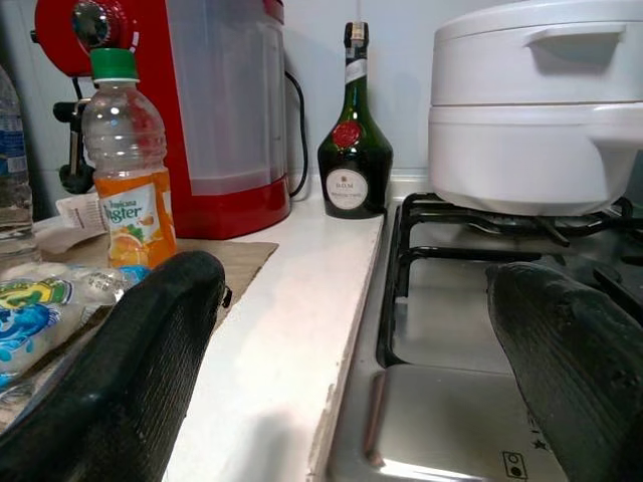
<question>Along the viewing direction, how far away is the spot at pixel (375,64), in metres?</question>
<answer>around 0.570 metres</answer>
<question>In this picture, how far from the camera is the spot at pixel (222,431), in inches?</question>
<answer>around 7.2 inches</answer>
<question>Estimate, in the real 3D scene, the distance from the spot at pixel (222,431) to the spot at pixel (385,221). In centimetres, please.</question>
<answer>around 36.0 centimetres</answer>
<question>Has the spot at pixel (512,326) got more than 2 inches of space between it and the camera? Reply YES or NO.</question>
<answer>YES</answer>
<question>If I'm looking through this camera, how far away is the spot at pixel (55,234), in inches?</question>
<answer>around 18.2 inches</answer>
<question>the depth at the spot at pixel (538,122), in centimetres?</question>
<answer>around 32.3 centimetres</answer>
